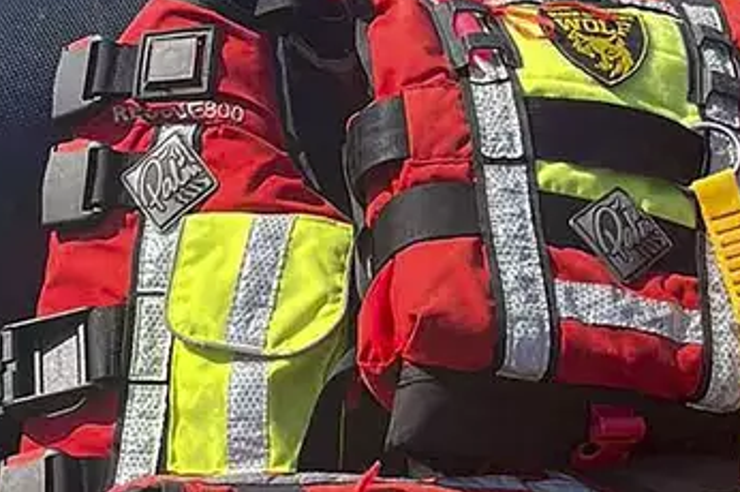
**What is the Euclidean distance between the silver reflective stripe located at (510, 221) and the black webbing strap located at (548, 140)?**
7 cm.

**Can you estimate how far the plastic side-release buckle located at (41, 366) is from the life vest with yellow panel located at (182, 249)?**
11 cm.

**Estimate the camera's range to the black webbing strap located at (548, 140).**
167 cm.

